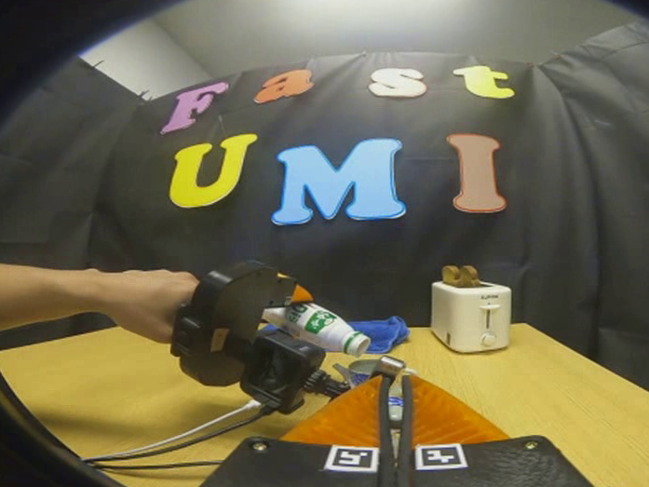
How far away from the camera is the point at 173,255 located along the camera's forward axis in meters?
0.876

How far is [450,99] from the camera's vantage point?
2.594 feet

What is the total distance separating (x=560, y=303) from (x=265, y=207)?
2.849 feet

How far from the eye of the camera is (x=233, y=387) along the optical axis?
38.9 centimetres

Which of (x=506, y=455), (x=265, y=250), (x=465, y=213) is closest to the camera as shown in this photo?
(x=506, y=455)

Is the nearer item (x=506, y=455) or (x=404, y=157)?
(x=506, y=455)

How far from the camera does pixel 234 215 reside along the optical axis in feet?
2.848

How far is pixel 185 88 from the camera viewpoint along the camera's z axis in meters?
1.123

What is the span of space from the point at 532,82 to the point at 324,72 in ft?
2.562

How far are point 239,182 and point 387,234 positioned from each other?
1.625 feet

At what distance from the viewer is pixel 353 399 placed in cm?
10.5

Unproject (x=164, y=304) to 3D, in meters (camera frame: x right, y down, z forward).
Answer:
(-0.147, 0.056, 0.231)

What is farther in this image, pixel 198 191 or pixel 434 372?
pixel 198 191

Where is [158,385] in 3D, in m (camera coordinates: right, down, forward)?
(-0.294, 0.252, 0.378)

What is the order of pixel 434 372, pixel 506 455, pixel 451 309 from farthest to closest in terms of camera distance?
1. pixel 451 309
2. pixel 434 372
3. pixel 506 455

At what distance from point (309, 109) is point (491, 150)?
60.1cm

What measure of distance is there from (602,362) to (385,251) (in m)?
0.657

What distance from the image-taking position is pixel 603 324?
420mm

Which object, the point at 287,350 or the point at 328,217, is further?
the point at 328,217

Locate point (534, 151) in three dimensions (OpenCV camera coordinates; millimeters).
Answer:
(598, -336, 668)

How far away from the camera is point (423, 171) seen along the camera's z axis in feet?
2.462

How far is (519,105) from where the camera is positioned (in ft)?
2.354

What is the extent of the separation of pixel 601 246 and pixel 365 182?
0.658m
